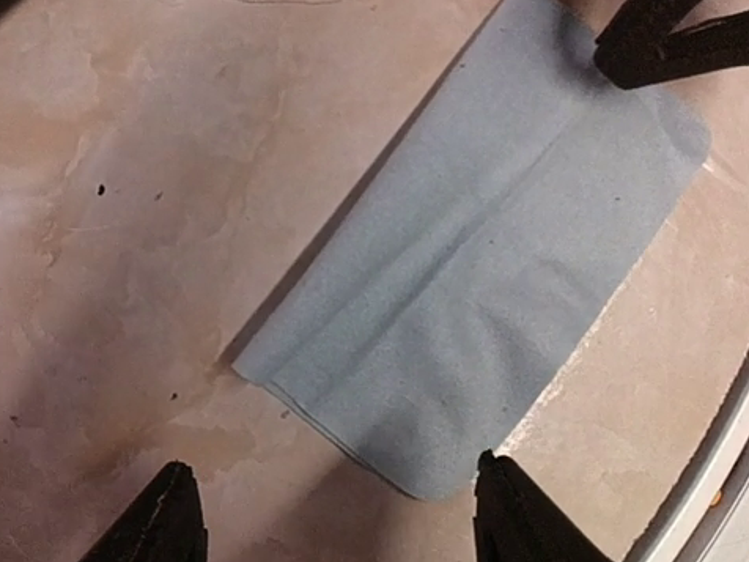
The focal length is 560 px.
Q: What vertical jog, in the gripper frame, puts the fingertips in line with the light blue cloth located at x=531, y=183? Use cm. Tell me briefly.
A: Estimate: 3.2 cm up.
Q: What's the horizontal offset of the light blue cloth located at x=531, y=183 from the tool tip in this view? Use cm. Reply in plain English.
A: Roughly 5.2 cm right for the light blue cloth located at x=531, y=183.
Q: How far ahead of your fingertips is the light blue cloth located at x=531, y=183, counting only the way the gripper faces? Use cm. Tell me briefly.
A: Approximately 6.7 cm.
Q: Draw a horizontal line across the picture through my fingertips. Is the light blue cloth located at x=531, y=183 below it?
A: No.
